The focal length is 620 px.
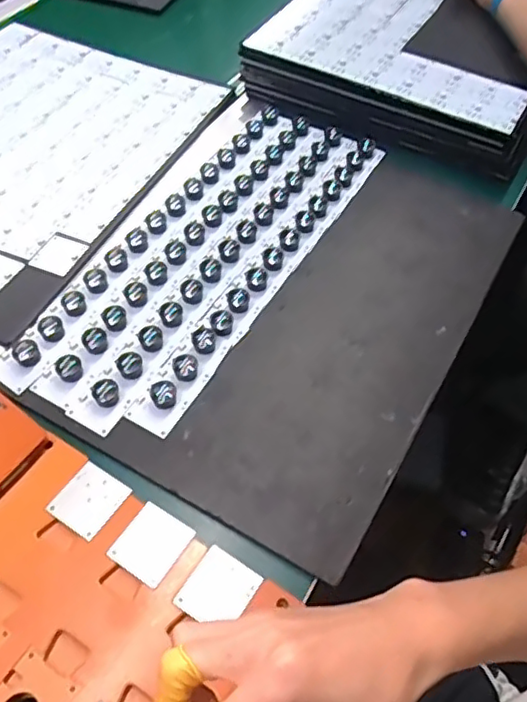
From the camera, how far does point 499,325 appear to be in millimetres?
1009

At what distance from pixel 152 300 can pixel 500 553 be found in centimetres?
71.6

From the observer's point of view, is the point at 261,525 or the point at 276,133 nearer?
the point at 261,525

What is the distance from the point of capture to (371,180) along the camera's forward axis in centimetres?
71.4

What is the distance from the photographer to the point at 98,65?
2.817 feet

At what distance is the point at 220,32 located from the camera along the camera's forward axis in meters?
1.567

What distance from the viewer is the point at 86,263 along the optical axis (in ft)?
2.104

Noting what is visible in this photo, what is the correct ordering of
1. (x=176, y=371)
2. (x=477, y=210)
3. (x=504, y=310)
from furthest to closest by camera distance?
(x=504, y=310), (x=477, y=210), (x=176, y=371)

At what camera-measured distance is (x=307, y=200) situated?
0.689 meters

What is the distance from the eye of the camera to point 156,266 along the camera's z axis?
2.031 feet

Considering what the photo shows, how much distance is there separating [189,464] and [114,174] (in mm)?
388

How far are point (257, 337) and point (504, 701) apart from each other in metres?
0.422

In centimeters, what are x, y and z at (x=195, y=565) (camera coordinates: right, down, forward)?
(-4.8, 15.3, 44.0)

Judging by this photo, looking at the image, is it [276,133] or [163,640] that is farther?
[276,133]

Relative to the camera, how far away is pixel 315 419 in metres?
0.553

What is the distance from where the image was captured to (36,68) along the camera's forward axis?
2.768 ft

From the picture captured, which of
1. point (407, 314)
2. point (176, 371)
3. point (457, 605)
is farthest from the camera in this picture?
point (407, 314)

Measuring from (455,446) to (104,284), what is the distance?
2.362 feet

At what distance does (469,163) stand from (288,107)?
24.4 centimetres

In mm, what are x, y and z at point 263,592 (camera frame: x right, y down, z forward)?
(0, 170, 432)

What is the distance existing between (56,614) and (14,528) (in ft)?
0.233

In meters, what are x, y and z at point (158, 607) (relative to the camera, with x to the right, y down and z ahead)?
(-0.072, 0.176, 0.424)

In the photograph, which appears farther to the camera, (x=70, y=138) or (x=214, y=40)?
(x=214, y=40)
